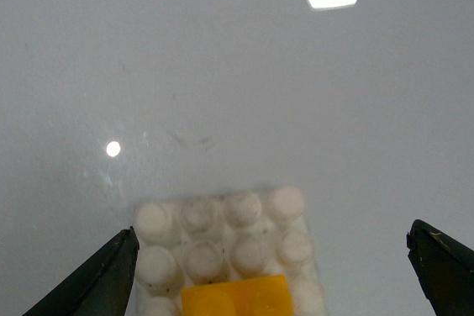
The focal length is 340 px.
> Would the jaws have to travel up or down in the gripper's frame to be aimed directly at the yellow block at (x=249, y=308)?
down
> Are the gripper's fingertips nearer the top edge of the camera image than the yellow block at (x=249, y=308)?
yes
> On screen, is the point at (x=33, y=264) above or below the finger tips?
below
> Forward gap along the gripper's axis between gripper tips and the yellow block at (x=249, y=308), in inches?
1.3
